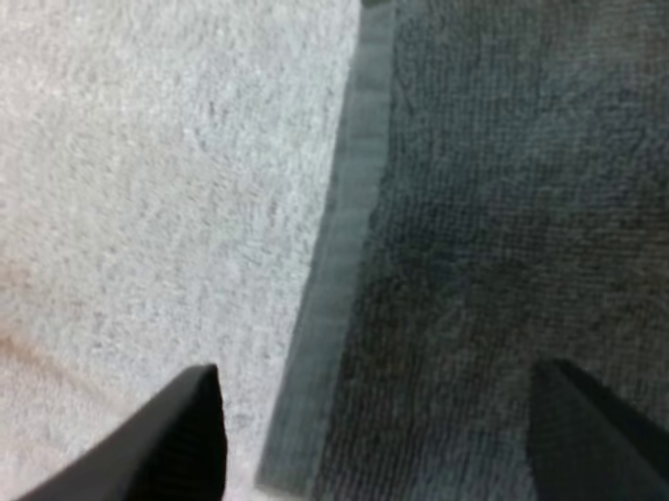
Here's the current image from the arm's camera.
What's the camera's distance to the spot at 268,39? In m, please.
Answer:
0.178 m.
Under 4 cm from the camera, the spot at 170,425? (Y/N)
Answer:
N.
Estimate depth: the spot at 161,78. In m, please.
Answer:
0.196 m.
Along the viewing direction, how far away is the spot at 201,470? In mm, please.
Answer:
84 mm.
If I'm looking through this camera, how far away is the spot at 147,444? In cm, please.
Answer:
6.8 cm.
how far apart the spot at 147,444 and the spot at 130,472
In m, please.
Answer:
0.005 m.
